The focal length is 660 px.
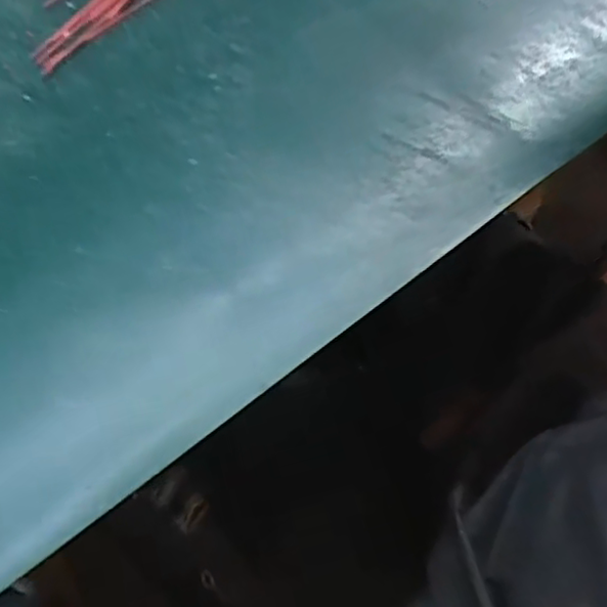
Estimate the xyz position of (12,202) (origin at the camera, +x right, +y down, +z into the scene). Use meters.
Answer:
(-0.137, -0.048, 0.301)

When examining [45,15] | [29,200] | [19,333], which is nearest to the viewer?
[19,333]

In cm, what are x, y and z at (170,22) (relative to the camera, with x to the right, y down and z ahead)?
(-7.3, -15.3, 36.1)

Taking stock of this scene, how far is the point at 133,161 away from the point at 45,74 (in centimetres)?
7.6

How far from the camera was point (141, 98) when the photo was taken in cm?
33.7

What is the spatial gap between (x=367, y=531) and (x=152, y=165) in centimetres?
26.1

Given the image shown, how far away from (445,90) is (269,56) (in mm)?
94

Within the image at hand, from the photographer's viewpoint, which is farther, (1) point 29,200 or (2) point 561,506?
(2) point 561,506

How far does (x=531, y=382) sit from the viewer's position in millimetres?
439

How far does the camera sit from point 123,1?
1.207 ft

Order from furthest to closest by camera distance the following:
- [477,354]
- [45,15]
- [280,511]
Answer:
[477,354] → [280,511] → [45,15]

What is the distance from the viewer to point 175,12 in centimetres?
36.4

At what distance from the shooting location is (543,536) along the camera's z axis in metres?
0.342

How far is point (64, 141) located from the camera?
0.323 m

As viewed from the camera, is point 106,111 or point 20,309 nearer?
point 20,309

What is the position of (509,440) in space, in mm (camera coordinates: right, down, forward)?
(131, 89, 431)

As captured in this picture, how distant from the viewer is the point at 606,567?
1.007 ft

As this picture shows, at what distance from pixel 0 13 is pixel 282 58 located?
0.162 m

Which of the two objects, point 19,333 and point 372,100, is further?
point 372,100

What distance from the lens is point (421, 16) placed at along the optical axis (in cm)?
38.8

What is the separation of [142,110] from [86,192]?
5.8 cm

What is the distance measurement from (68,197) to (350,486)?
26.0 centimetres

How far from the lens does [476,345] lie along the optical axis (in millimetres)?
496
